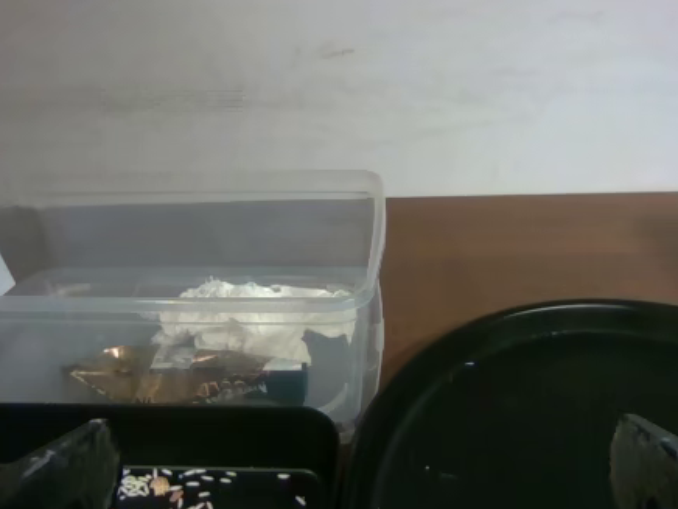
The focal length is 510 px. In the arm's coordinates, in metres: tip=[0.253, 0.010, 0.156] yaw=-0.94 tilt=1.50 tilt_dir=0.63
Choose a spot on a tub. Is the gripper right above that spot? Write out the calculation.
Tub: pixel (338, 251)
Going straight down, the gripper lands: below the image
Offset right in the image ≈ -0.029 m
Offset up in the image ≈ 0.326 m
Image right, in the arm's axes = (cos(yaw), sin(yaw)) = (cos(-0.94), sin(-0.94)) = (0.590, -0.808)
Image up, in the arm's axes = (-sin(yaw), cos(yaw)) = (0.808, 0.590)
Move = offset right · image right + offset up · image up = -0.029 · (0.590, -0.808) + 0.326 · (0.808, 0.590) = (0.246, 0.216) m
Target = tip + move = (0.253, 0.010) + (0.246, 0.216) = (0.499, 0.226) m
Length of the move = √(0.246² + 0.216²) = 0.327 m
Lined up (within 0.02 m)? 0.327 ≥ 0.02, so no
